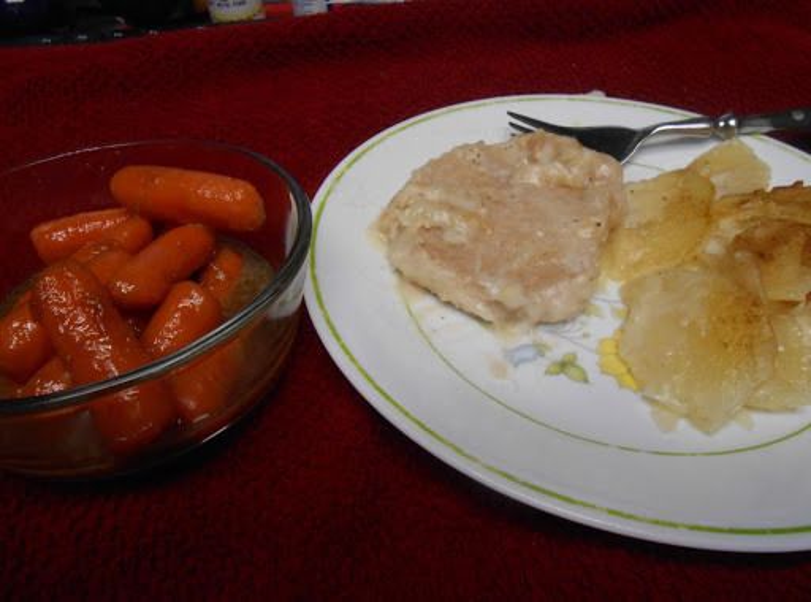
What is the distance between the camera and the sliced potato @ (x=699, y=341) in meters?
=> Roughly 0.297m
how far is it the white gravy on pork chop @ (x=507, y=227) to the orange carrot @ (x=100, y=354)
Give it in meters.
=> Roughly 0.164m
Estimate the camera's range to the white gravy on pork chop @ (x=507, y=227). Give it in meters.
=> Roughly 0.340m
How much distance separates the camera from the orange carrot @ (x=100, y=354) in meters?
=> Roughly 0.265m
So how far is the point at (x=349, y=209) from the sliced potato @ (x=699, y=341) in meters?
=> Roughly 0.154m
